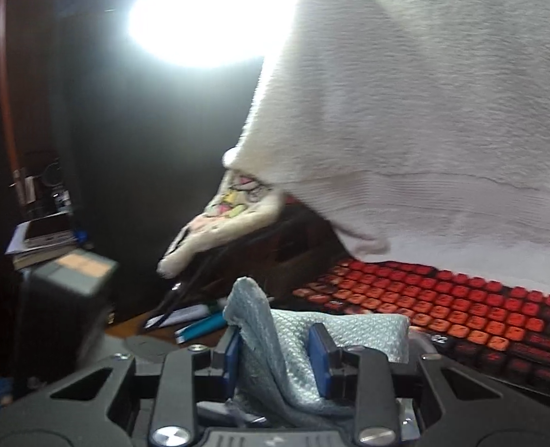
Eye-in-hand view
Taking the spot at (251, 199) as the closer one, how much farther is the spot at (189, 100)?
(1) 113 mm
(2) 205 mm
(3) 372 mm
(4) 62 mm
-> 4
Could you estimate how far the spot at (474, 28) is from the camera?
(1) 405 mm
(2) 123 mm
(3) 736 mm
(4) 223 mm
-> 4
Compute the depth of the spot at (442, 152) in camera coordinates.
(1) 294 mm
(2) 152 mm
-> 1
Looking at this photo, what's the depth of the spot at (136, 95)?
(1) 393 mm
(2) 213 mm
(3) 115 mm
-> 1
How far back from the lens is the spot at (221, 16)?
(1) 427 mm
(2) 96 mm
(3) 260 mm
(4) 158 mm
-> 1
How far away from the viewer does the spot at (150, 222) sit?
(1) 229 mm
(2) 420 mm
(3) 770 mm
(4) 125 mm
-> 2
How far is it from the spot at (150, 222) over to the spot at (221, 16)?
(1) 585 mm
(2) 300 mm
(3) 154 mm
-> 2
